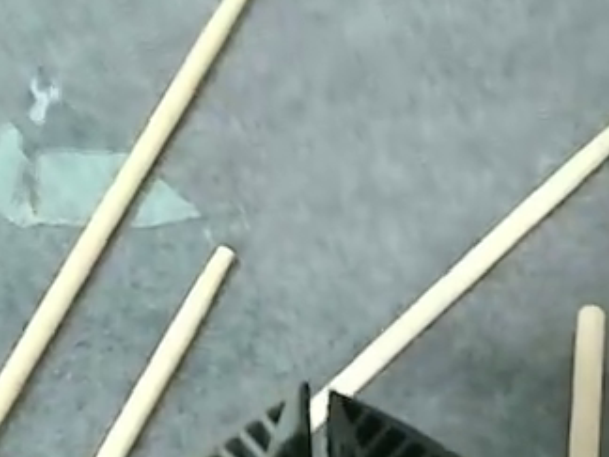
What's the distance to point (x=230, y=215) from the camera position in mm? Format: JSON -> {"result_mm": 206}
How far off is point (x=14, y=442) from whoever took this picture in mm? Format: JSON -> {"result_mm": 198}
need distance point (x=395, y=205) to point (x=230, y=215)
Report lengths in mm. Format: JSON -> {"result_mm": 40}
How far is point (x=91, y=213) from me, looking through this camera in mm? Format: JSON -> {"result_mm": 214}
